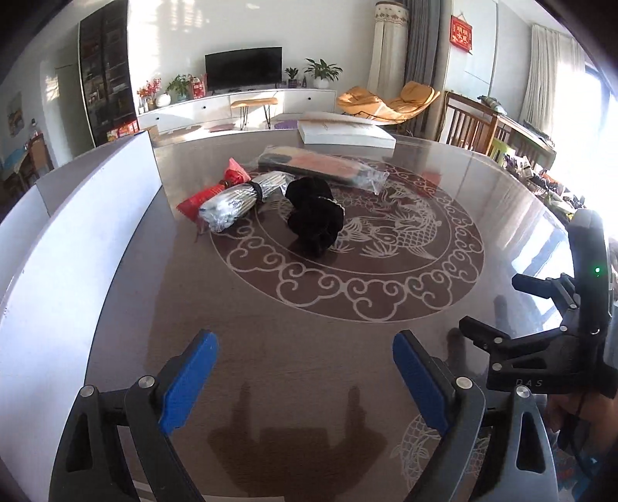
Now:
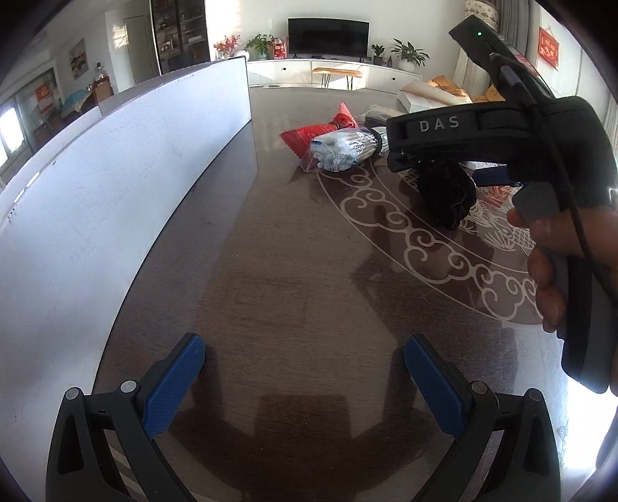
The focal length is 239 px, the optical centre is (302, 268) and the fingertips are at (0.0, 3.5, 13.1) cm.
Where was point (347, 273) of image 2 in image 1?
[232, 315]
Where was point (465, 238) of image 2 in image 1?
[339, 258]
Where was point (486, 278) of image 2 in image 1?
[359, 289]
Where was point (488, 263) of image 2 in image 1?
[362, 275]
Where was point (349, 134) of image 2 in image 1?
[228, 195]
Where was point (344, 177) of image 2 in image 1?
[231, 231]
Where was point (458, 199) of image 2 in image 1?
[321, 229]
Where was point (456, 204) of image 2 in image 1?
[320, 234]
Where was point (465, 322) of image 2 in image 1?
[334, 333]
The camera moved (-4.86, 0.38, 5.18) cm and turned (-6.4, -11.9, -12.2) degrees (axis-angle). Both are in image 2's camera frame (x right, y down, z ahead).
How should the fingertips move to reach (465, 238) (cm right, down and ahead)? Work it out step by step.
Same point in image 1: (339, 258)
Lens distortion: too large to triangulate
Depth ≈ 16.0 cm
Right of the camera ≈ 13.3 cm
Down from the camera ≈ -2.5 cm
Offset = (right, down, depth) - fingertips = (13.3, -2.5, 16.0) - (0.0, 3.5, 13.1) = (13.3, -6.0, 2.9) cm
Between the fingers? no
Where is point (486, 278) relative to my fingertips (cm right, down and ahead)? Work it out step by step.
Same point in image 1: (359, 289)
Lens distortion: too large to triangulate
Depth ≈ 13.7 cm
Right of the camera ≈ 13.6 cm
Down from the camera ≈ 0.8 cm
Offset = (right, down, depth) - fingertips = (13.6, 0.8, 13.7) - (0.0, 3.5, 13.1) = (13.6, -2.7, 0.6) cm
Between the fingers? no
